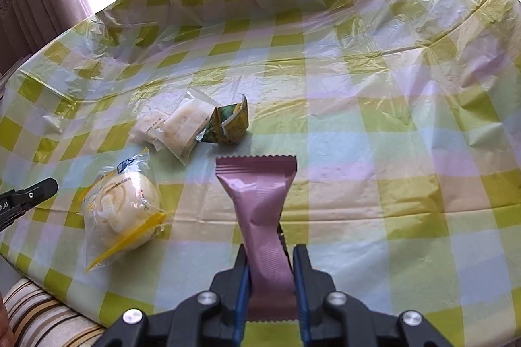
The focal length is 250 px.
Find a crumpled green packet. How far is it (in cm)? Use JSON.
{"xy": [229, 121], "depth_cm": 20.5}
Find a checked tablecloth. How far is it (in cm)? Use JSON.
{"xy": [410, 131], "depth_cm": 21.2}
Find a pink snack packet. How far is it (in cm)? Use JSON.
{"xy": [261, 215], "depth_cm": 10.4}
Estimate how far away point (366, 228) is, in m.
0.170
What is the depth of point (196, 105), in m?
0.245
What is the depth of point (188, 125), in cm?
23.0
